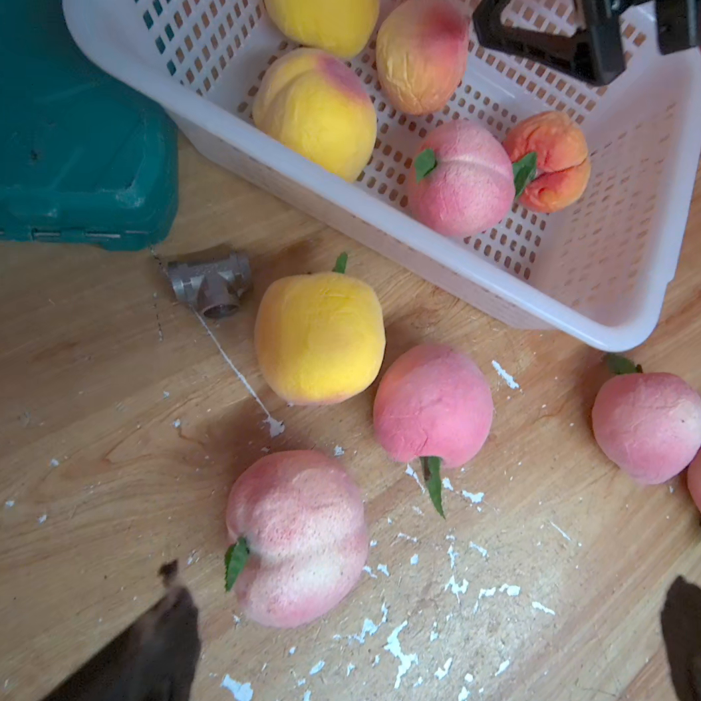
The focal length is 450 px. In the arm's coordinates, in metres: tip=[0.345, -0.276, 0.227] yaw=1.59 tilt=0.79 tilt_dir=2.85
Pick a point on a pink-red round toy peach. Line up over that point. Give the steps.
Pink-red round toy peach: pixel (296, 509)
Where the gripper would land: (334, 544)
Offset right in the picture ~ -0.020 m
Offset up in the picture ~ 0.015 m
Picture right, in the arm's axes = (cos(yaw), sin(yaw)) = (cos(1.59), sin(1.59)) = (-0.019, 1.000)
Picture up, in the arm's axes = (-sin(yaw), cos(yaw)) = (-1.000, -0.019)
Move = offset right * picture right + offset up * picture up = -0.020 * (-0.019, 1.000) + 0.015 * (-1.000, -0.019) = (-0.015, -0.020) m
Target = tip + move = (0.345, -0.276) + (-0.015, -0.020) = (0.330, -0.296) m
Length of the move = sqrt((-0.015)**2 + (-0.020)**2) = 0.025 m
Lined up already (within 0.02 m)? 0.025 >= 0.02, so no
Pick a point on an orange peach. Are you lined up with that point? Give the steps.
Orange peach: pixel (549, 135)
Where the gripper would land: (334, 544)
Offset right in the picture ~ 0.139 m
Offset up in the picture ~ 0.253 m
Picture right, in the arm's axes = (cos(yaw), sin(yaw)) = (cos(1.59), sin(1.59)) = (-0.019, 1.000)
Picture up, in the arm's axes = (-sin(yaw), cos(yaw)) = (-1.000, -0.019)
Move = offset right * picture right + offset up * picture up = 0.139 * (-0.019, 1.000) + 0.253 * (-1.000, -0.019) = (-0.256, 0.134) m
Target = tip + move = (0.345, -0.276) + (-0.256, 0.134) = (0.089, -0.142) m
Length of the move = sqrt((-0.256)**2 + 0.134**2) = 0.289 m
Lined up (within 0.02 m)? 0.289 >= 0.02, so no
